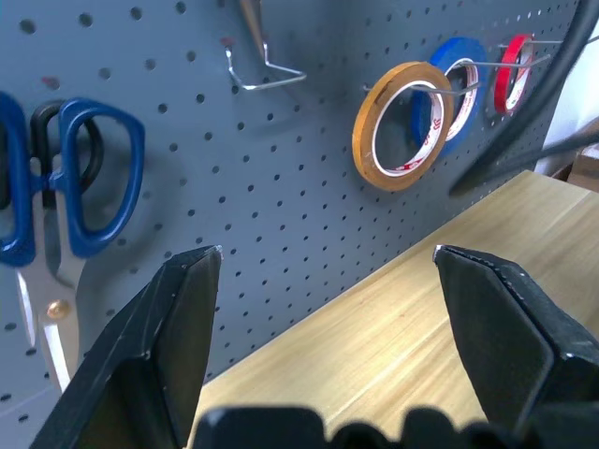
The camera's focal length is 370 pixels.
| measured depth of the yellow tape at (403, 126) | 35.9 cm |
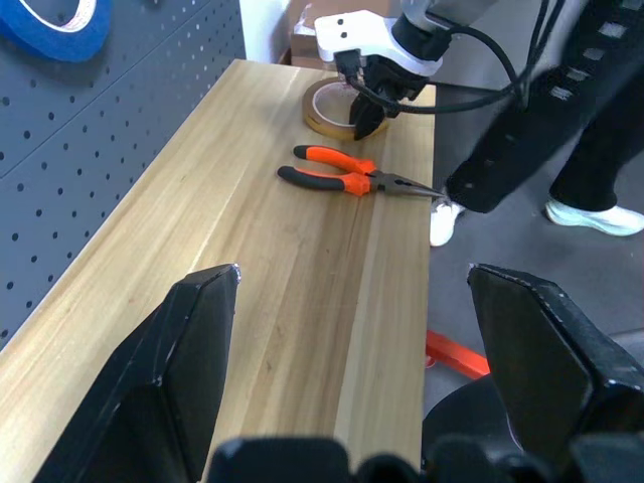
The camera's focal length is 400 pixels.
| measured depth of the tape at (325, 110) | 50.2 cm |
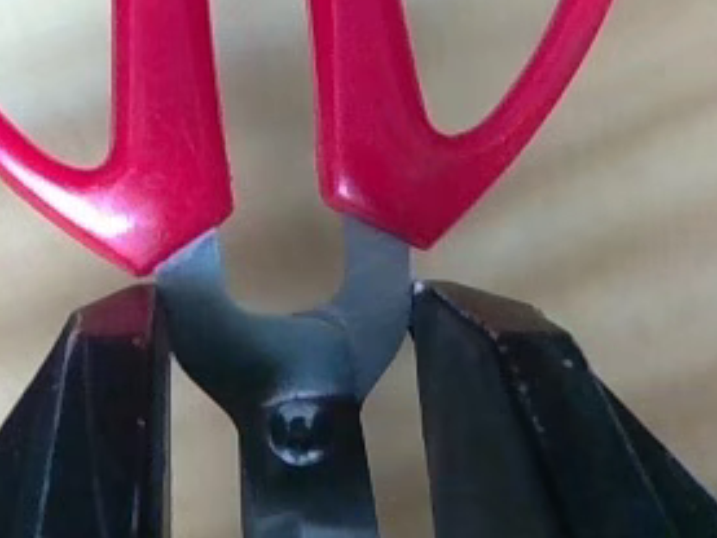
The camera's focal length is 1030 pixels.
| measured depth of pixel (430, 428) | 10.4 cm |
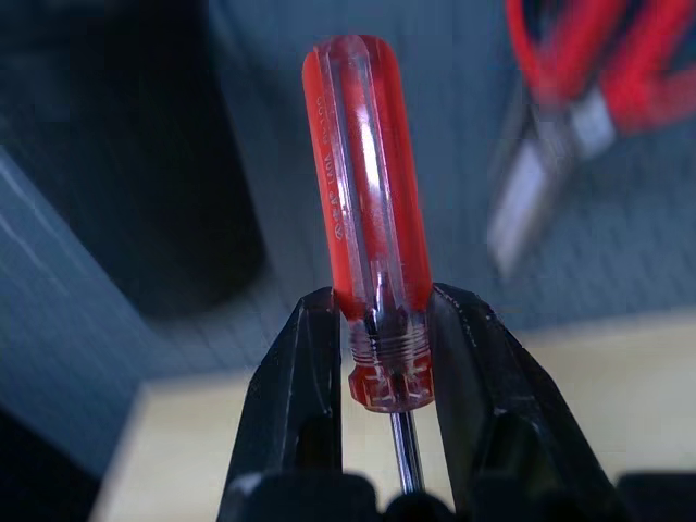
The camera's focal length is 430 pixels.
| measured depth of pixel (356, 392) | 10.4 cm |
